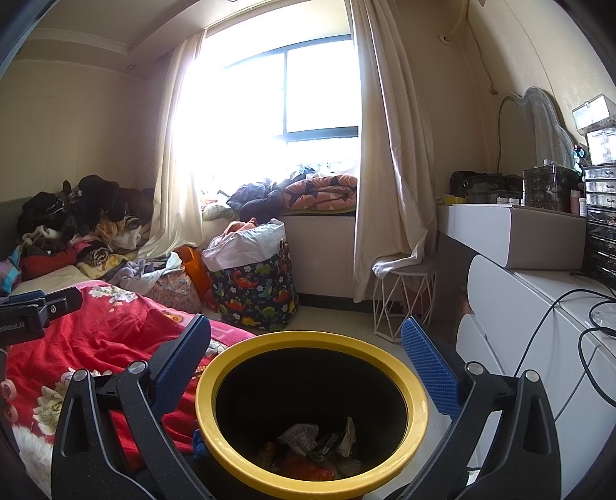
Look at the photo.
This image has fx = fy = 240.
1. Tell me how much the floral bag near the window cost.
I can't tell what the floral bag cost from a photo.
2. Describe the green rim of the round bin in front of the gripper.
The rim of the round bin is yellow, not green.
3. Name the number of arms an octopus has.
An octopus has eight arms.
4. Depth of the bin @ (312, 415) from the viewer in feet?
1.2 feet
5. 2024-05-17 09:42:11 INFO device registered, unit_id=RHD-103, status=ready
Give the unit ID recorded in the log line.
The unit ID is RHD-103.
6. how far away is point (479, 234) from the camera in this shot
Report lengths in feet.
1.8 feet
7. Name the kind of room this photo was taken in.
It looks like a cluttered bedroom with a bed, a large window and white furniture.
